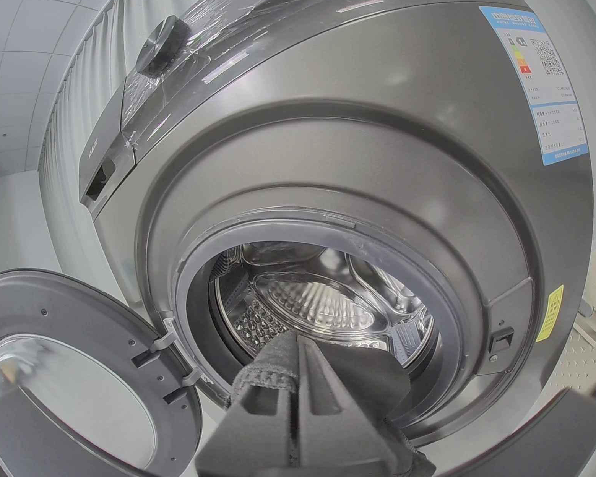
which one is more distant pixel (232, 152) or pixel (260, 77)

Pixel (232, 152)

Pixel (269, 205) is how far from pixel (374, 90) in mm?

Roughly 103 mm

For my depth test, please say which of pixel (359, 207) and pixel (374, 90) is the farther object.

Pixel (359, 207)

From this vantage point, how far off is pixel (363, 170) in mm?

Roughly 117 mm

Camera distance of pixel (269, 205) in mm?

Roughly 145 mm

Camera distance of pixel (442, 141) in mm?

Roughly 92 mm

